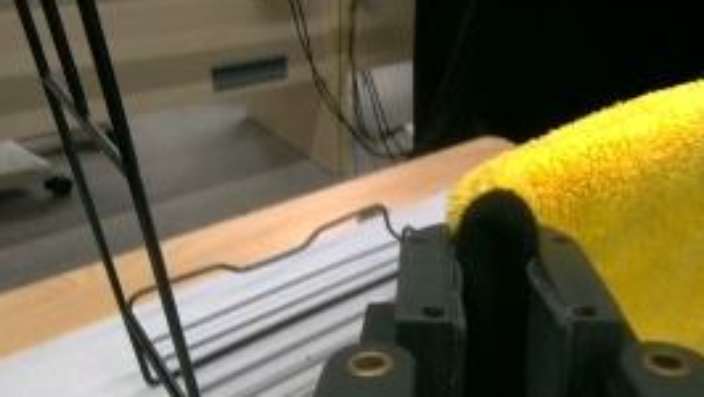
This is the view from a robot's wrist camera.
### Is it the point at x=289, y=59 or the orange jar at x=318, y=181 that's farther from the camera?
I can't answer that: there isn't an orange jar in the photo.

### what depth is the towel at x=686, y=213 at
Roughly 12.6 centimetres.

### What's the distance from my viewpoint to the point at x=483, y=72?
Roughly 154.1 centimetres.

